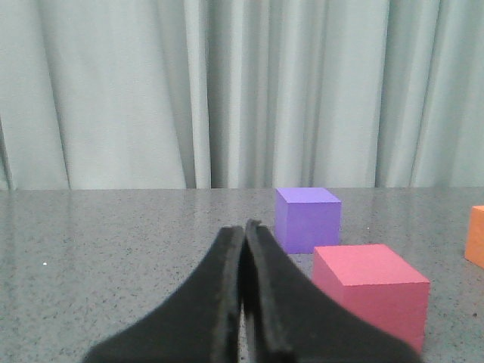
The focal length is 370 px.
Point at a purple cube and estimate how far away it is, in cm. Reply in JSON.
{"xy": [308, 212], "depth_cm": 40.4}
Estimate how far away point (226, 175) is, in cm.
69.4
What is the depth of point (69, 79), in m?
0.617
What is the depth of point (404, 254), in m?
0.419
